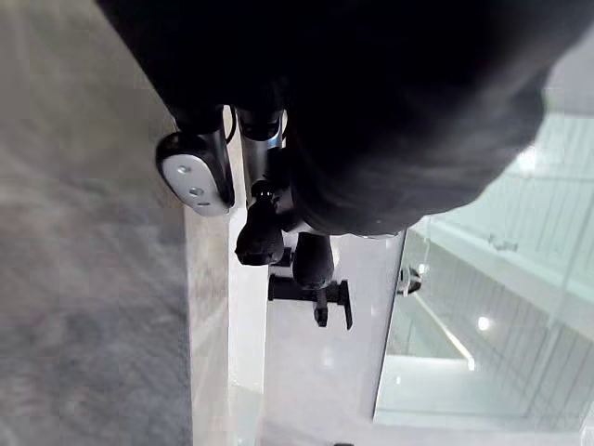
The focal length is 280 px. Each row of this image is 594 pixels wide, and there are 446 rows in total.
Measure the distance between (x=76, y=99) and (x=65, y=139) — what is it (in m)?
0.014

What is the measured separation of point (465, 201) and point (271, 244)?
6.8cm

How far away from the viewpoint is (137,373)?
4.71 inches

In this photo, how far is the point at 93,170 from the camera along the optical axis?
98mm

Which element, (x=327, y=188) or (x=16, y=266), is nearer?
(x=327, y=188)

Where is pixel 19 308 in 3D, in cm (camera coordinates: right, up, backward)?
(-11.2, -3.0, -10.8)

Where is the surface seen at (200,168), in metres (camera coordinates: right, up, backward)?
(-0.035, 0.021, -0.094)

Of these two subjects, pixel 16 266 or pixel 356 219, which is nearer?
pixel 356 219

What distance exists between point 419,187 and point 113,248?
10.8cm

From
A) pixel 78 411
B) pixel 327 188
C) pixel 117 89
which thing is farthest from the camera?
pixel 78 411

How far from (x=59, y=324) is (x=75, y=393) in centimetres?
3.4

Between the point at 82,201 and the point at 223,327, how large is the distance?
10.5 cm

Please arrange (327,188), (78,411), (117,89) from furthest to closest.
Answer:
(78,411), (117,89), (327,188)

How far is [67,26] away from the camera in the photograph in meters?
0.087

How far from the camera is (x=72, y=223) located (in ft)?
0.334

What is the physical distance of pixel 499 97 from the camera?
46mm

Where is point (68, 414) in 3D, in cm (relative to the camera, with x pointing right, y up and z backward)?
(-10.6, -8.2, -12.3)

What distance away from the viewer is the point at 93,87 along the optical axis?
9.2 cm

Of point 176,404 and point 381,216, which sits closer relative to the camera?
point 381,216

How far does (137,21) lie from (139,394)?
137mm

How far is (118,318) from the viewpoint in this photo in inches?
4.42

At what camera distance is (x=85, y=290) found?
108 millimetres

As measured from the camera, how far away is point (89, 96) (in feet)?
0.302
